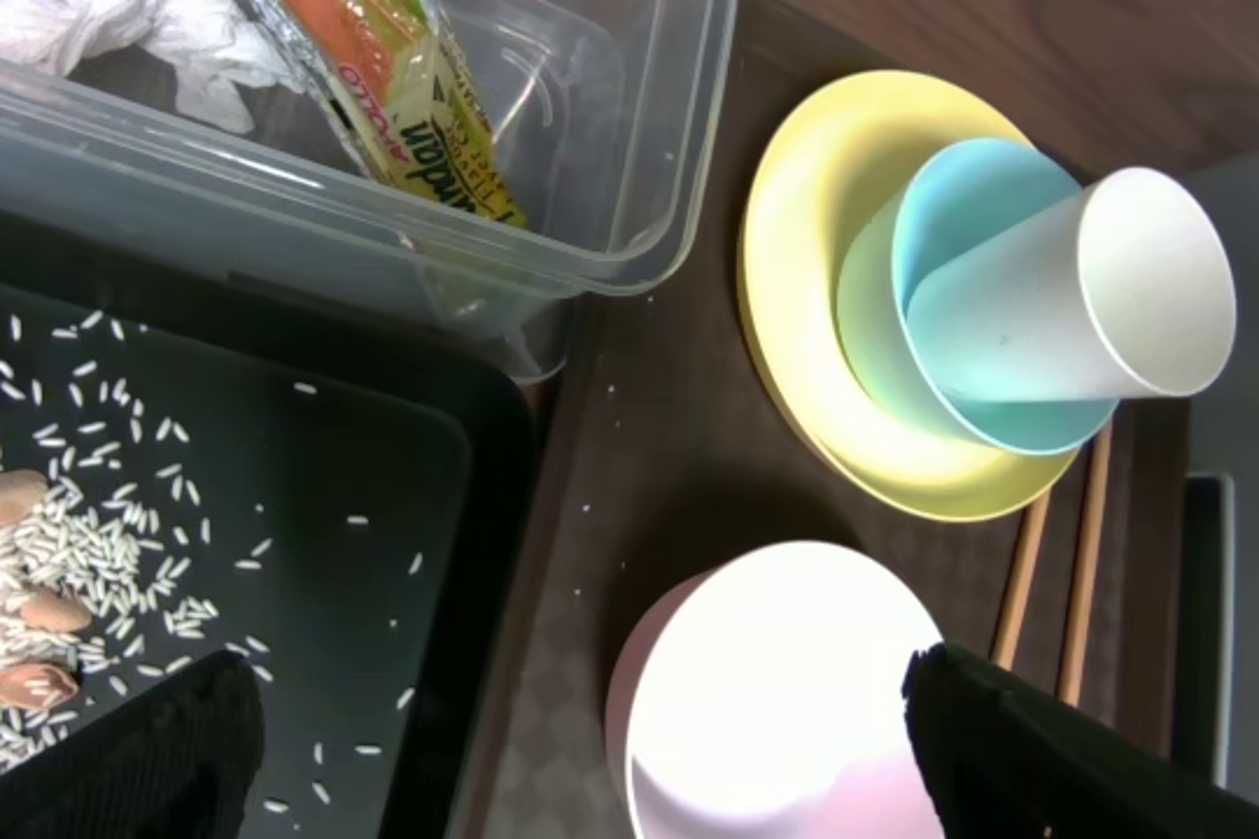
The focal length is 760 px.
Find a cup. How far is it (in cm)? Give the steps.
Location: (1078, 311)
Opposite edges: (1028, 219), (1120, 394)
Size in the image = sqrt((1120 - 1028)**2 + (394 - 219)**2) = 198 px
True size ~ 6.5 cm
Depth = focal length * true size / size in the image = 760 * 6.5 / 198 = 24.9 cm
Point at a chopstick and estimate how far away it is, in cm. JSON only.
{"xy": [1089, 544], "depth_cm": 33.2}
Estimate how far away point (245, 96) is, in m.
0.223
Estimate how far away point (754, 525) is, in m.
0.280
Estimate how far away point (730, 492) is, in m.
0.278
